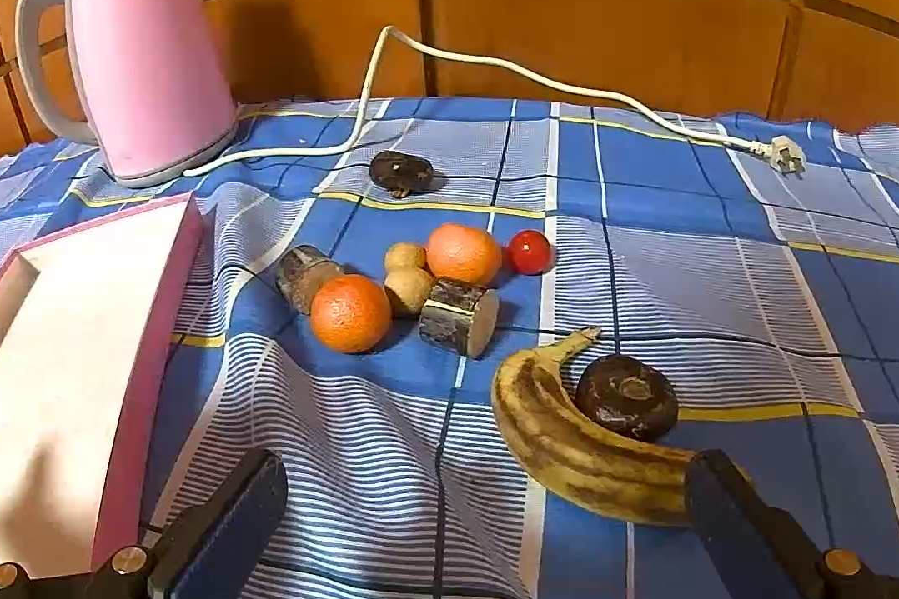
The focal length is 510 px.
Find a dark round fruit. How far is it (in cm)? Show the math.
Location: (622, 392)
Edges: (582, 374), (676, 421)
Apparent span = √((676 - 582)² + (421 - 374)²) = 105 px
Real span ≈ 4.5 cm
Distance from the camera = focal length · real span / apparent span = 510 · 4.5 / 105 = 21.9 cm
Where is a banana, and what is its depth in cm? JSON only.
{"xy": [613, 476], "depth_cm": 17.2}
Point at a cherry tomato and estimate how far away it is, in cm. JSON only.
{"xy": [529, 250], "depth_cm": 29.0}
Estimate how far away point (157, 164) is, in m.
0.386
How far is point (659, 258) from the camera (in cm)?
30.6
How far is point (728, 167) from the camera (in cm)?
40.5
